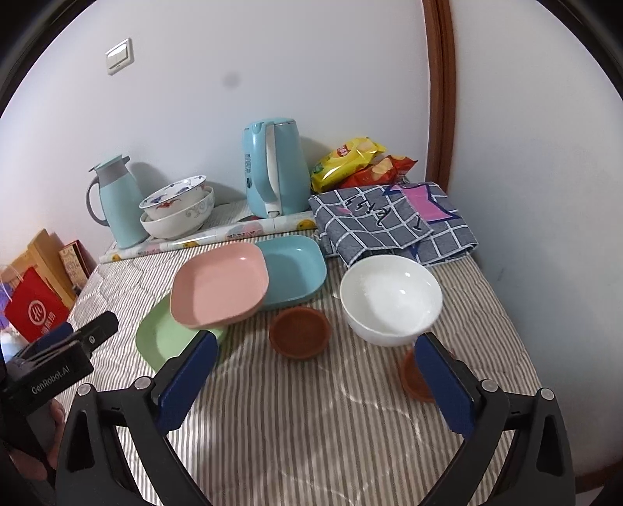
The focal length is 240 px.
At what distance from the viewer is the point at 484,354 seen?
0.789 ft

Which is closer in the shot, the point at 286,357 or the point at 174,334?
the point at 286,357

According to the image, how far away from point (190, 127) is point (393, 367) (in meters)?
0.657

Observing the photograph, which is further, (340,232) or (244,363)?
(340,232)

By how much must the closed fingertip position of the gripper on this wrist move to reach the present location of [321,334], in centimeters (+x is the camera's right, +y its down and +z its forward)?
(0.5, 4.6, 14.6)

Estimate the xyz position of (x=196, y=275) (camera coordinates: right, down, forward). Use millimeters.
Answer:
(-185, 16, 337)

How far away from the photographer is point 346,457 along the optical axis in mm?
183

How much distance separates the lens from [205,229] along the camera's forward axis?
474mm

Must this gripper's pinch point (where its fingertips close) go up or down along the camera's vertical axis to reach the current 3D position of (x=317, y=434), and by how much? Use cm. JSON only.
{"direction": "down", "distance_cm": 14.0}

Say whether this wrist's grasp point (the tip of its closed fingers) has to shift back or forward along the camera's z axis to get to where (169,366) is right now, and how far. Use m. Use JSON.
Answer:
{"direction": "back", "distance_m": 0.055}

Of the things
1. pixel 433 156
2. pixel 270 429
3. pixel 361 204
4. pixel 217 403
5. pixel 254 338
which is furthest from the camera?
pixel 433 156

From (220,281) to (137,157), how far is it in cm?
50.5

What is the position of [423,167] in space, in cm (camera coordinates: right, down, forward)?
(31.7, -28.6, 61.3)

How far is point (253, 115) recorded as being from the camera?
0.482 metres

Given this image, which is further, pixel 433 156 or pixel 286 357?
pixel 433 156

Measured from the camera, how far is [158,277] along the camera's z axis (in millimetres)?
407

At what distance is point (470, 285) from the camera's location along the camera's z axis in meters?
0.329

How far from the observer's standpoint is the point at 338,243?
1.166ft

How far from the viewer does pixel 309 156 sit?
1.862ft

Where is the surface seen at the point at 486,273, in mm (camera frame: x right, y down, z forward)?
(417, 20, 479)

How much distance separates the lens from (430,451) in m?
0.172

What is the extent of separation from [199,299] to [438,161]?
0.662m

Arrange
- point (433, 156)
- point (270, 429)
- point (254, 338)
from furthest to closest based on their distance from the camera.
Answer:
point (433, 156)
point (254, 338)
point (270, 429)

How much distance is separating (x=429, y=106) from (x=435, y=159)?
0.154 m

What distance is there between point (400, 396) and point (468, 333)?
13.2 cm

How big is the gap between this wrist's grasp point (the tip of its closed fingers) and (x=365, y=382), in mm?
159

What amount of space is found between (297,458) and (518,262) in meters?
0.511
